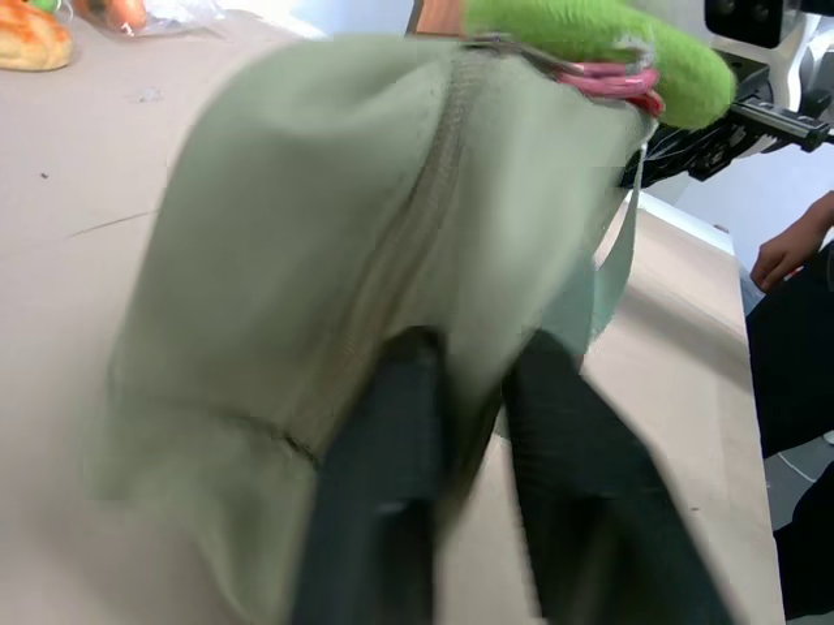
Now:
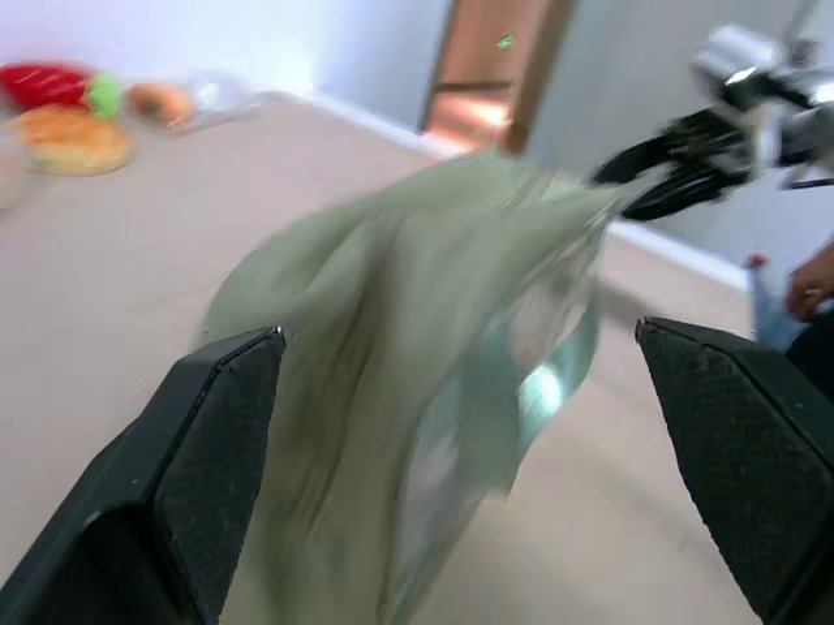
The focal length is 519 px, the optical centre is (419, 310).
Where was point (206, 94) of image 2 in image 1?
[162, 2]
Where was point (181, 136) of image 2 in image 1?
[134, 42]
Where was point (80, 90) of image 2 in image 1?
out of view
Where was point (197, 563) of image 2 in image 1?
on the gripper
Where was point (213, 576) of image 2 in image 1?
on the gripper
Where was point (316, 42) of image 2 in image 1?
out of view
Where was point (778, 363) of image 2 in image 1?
on the gripper
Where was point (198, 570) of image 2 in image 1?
on the gripper
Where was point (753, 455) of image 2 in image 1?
on the gripper
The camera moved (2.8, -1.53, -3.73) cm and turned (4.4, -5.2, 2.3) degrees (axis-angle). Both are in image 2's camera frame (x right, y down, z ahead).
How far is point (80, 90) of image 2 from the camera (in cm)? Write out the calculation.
Match in image 1: out of view, so can't triangulate
Depth by eye ~ 50.1 cm
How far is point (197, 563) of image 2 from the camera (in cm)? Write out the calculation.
Match in image 1: it moves with the camera, so can't triangulate
Depth by eye ~ 6.3 cm
